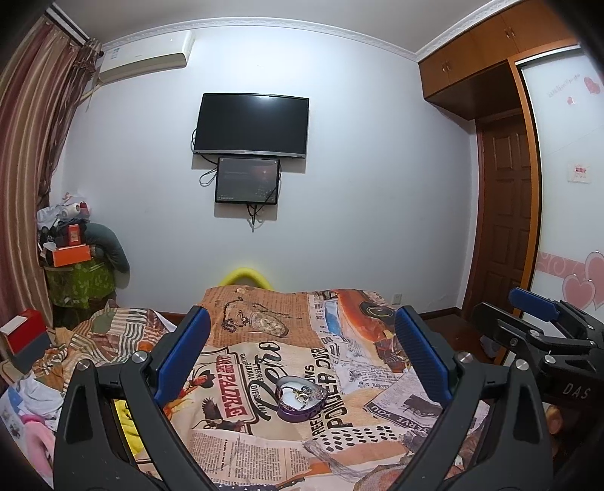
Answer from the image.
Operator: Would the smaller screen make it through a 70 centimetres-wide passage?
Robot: yes
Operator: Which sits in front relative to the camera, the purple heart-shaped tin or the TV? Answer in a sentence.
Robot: Checking the purple heart-shaped tin against the TV, the one with less depth is the purple heart-shaped tin.
